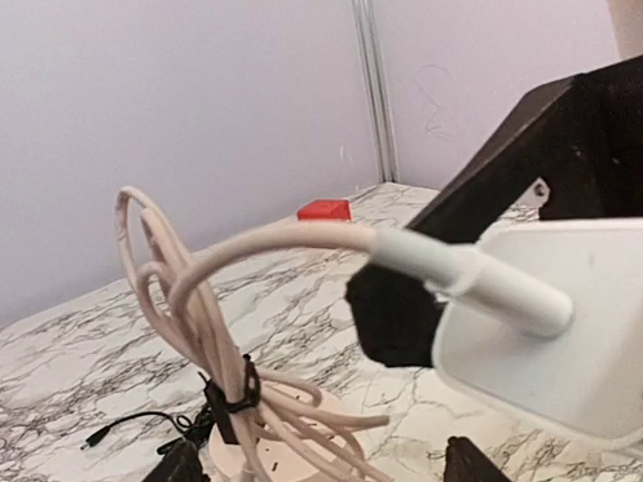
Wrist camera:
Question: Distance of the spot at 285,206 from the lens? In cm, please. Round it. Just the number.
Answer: 86

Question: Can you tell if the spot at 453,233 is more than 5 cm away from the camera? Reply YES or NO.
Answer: YES

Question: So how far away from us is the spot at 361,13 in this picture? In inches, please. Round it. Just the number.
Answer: 34

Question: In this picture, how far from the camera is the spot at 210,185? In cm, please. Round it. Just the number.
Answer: 76

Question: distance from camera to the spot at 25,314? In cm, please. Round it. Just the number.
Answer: 60

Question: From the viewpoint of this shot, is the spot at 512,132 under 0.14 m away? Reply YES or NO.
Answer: YES

